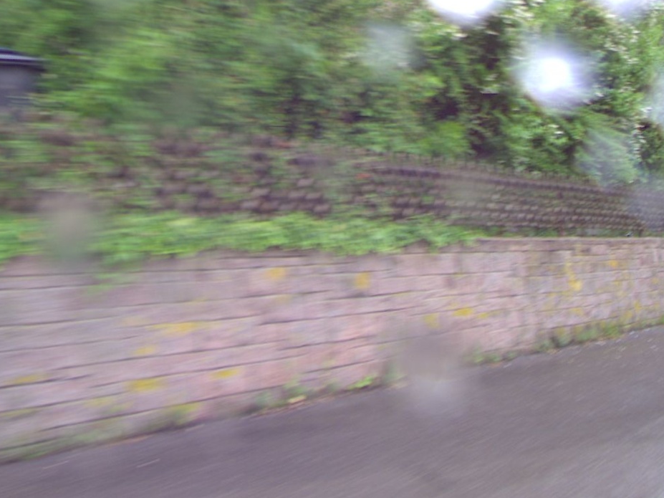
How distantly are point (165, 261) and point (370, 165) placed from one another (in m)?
2.11

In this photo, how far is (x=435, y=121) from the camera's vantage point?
806cm

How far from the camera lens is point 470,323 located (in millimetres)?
6852

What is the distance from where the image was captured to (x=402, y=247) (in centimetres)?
607

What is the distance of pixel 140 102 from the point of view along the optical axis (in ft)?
15.3

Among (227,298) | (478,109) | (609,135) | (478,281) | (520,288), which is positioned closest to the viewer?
(227,298)

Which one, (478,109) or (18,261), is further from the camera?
(478,109)

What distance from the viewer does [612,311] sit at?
30.2 ft

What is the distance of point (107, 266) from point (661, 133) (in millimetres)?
11211

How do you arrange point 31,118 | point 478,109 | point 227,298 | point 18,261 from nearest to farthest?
point 18,261 → point 31,118 → point 227,298 → point 478,109

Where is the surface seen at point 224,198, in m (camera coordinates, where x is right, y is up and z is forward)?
(-0.74, 0.34, 4.81)

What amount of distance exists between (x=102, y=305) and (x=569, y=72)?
301 inches

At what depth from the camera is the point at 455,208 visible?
6.83 m

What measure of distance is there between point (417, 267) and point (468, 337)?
96cm

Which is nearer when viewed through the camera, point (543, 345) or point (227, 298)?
point (227, 298)

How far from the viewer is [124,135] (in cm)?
420

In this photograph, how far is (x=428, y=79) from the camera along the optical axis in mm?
7451

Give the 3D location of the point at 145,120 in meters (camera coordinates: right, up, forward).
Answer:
(-1.22, 0.81, 4.53)

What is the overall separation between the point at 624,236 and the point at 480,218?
2.29 metres

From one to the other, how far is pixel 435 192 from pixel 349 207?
115 centimetres

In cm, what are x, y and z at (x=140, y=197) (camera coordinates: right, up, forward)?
(-119, 31, 432)

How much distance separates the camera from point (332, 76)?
6770 millimetres

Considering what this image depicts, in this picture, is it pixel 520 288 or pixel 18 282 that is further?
pixel 520 288
